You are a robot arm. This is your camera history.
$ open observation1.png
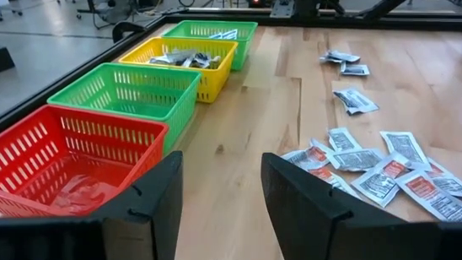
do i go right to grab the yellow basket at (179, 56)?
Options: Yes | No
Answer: No
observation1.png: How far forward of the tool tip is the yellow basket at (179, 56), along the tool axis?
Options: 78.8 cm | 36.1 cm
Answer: 36.1 cm
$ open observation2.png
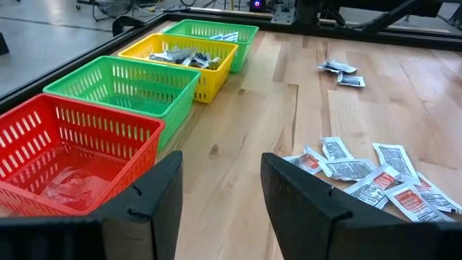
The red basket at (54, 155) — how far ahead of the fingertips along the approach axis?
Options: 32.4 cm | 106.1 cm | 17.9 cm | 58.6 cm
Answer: 17.9 cm
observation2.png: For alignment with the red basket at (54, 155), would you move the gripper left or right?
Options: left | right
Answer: left
